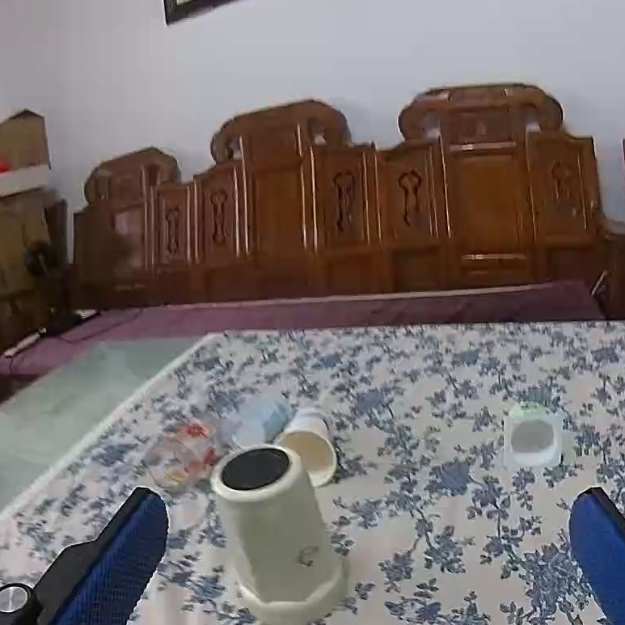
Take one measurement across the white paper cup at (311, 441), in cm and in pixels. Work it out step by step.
Real size ≈ 7.4 cm
Edge pixels: (292, 419), (336, 470)
Apparent size = √((336 - 292)² + (470 - 419)²) = 67 px
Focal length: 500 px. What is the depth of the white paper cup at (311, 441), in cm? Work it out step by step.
Depth = focal length × real size / apparent size = 500 × 7.4 / 67 = 55.2 cm
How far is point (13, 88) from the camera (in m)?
1.843
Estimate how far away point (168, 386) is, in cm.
83.7
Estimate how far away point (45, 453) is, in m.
0.667
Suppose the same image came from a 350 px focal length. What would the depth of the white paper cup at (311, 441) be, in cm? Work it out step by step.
Depth = focal length × real size / apparent size = 350 × 7.4 / 67 = 38.7 cm
